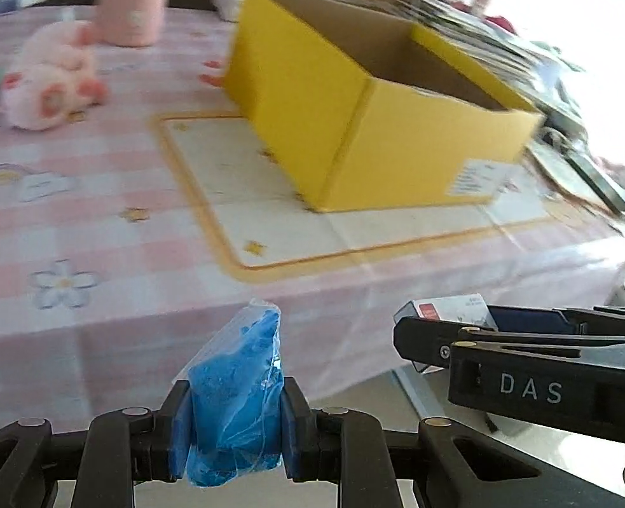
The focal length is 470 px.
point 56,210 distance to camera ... 285 millimetres
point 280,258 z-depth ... 324 millimetres
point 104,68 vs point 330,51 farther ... point 104,68
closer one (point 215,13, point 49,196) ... point 49,196
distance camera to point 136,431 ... 92 millimetres
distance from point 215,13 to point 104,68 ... 331 millimetres
